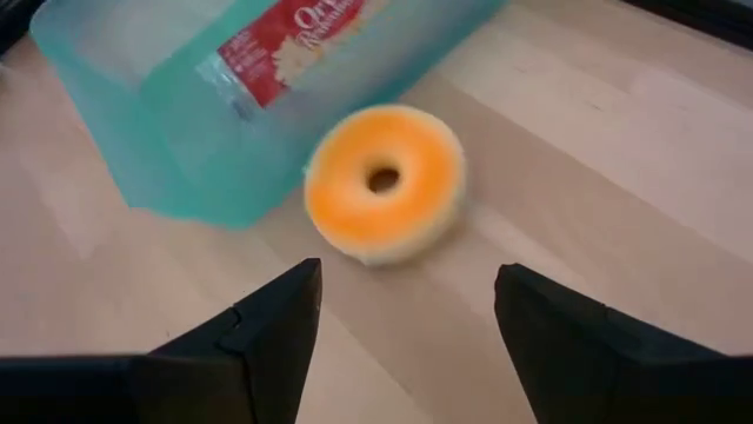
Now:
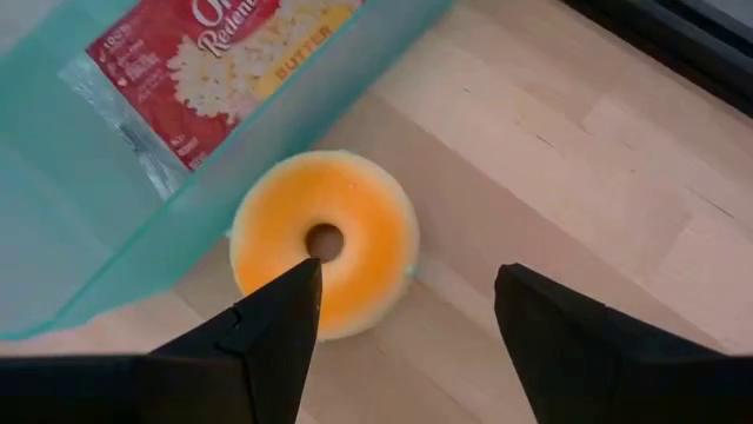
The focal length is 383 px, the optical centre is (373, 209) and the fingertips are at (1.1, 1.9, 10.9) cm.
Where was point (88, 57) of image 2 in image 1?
[218, 54]
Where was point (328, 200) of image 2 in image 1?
[390, 144]
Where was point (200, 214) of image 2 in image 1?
[282, 153]
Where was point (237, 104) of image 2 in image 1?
[322, 81]
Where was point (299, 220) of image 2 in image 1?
[365, 159]
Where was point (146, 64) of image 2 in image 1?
[257, 56]
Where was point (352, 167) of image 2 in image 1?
[413, 119]
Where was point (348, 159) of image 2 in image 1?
[410, 112]
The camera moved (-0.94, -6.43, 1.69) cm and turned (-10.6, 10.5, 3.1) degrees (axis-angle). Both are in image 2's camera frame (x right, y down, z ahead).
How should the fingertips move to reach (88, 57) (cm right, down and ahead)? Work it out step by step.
Same point in image 1: (218, 54)
Lens distortion: small
Without the rotation = (218, 54) rotated by (10.6, -10.5, -3.1) degrees = (93, -47)
Disparity in y = -47 - 57 = -104 px
Pixels from centre = -47 - 209 = -256 px
Depth = (focal length × move down - pixels from centre × move ahead) / disparity = (383 × (-6.43) - (-256) × 1.69) / (-104) = (-2462.69 - (-432.64)) / (-104) = -2030.05 / (-104) = 19.5 cm
Right of the camera ≈ -14.7 cm
Down from the camera ≈ -7.8 cm
Offset = (right, down, depth) - fingertips = (-14.7, -7.8, 19.5) - (1.1, 1.9, 10.9) = (-15.8, -9.7, 8.6) cm
Would closing now pinch that exact spot? no
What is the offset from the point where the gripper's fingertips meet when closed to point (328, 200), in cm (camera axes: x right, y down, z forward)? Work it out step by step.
Same point in image 1: (390, 144)
Lens distortion: small
Without the rotation = (390, 144) rotated by (10.6, -10.5, -3.1) degrees = (313, 68)
Disparity in y = 68 - 200 = -132 px
Pixels from centre = 68 - 209 = -141 px
Depth = (focal length × move down - pixels from centre × move ahead) / disparity = (383 × (-6.43) - (-141) × 1.69) / (-132) = (-2462.69 - (-238.29)) / (-132) = -2224.4 / (-132) = 16.9 cm
Right of the camera = (x - centre x) × depth / focal length = (328 - 373) × 16.9 / 383 = -2.0 cm
Down from the camera = (y - centre y) × depth / focal length = (200 - 209) × 16.9 / 383 = -0.4 cm
Offset = (right, down, depth) - fingertips = (-2.0, -0.4, 16.9) - (1.1, 1.9, 10.9) = (-3.1, -2.3, 6.0) cm
Would closing now pinch that exact spot? no
